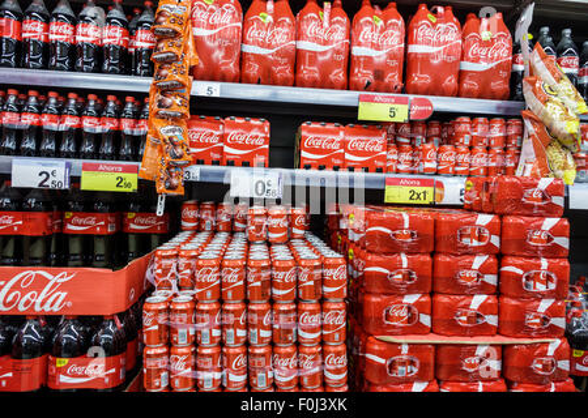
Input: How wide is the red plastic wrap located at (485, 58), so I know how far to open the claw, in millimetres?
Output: 172 millimetres
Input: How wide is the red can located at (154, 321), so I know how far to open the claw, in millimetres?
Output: 57 millimetres
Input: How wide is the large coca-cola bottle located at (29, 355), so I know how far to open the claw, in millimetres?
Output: 86 millimetres
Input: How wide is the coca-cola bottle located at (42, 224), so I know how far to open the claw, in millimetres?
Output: 89 millimetres
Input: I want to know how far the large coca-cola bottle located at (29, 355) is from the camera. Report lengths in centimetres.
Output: 99.9 centimetres
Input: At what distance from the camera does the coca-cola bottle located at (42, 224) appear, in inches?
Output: 48.6 inches
